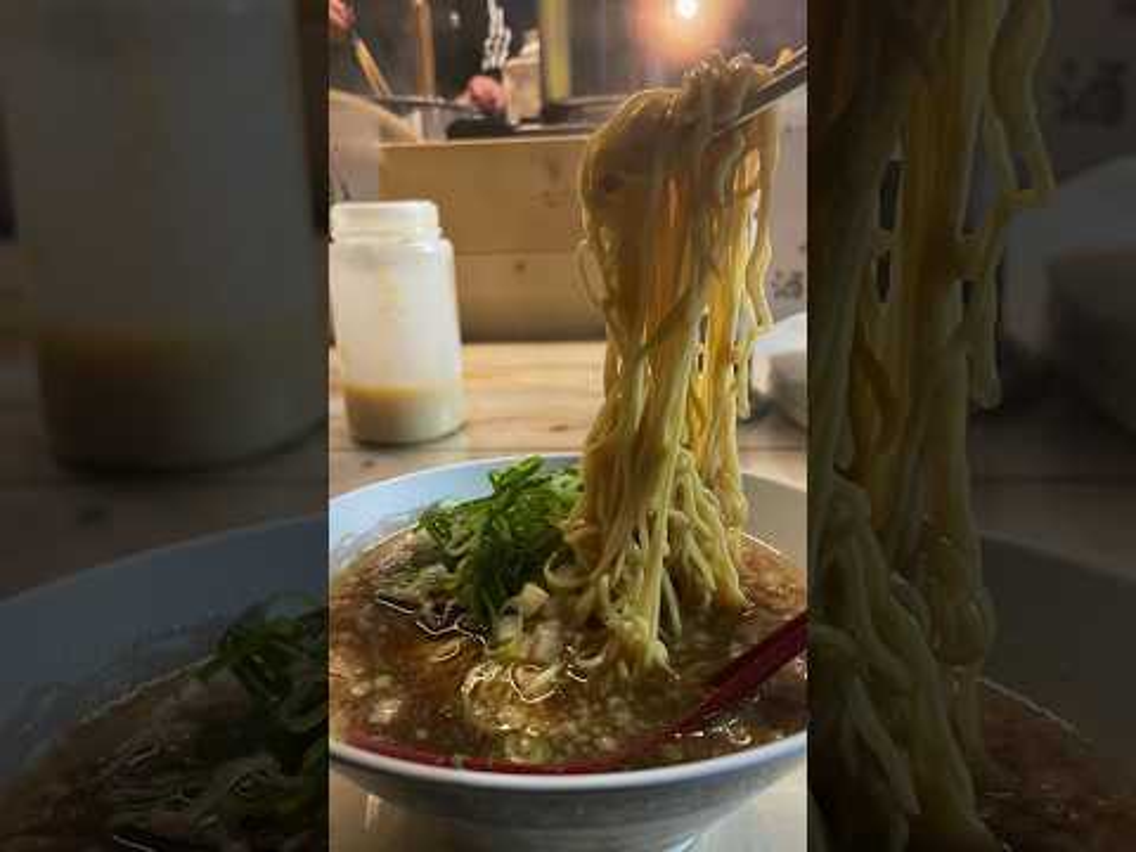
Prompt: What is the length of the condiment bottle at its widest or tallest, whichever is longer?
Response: 14.0 cm

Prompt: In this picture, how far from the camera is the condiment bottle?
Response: 89.3 cm

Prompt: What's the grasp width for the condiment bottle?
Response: 6.9 cm

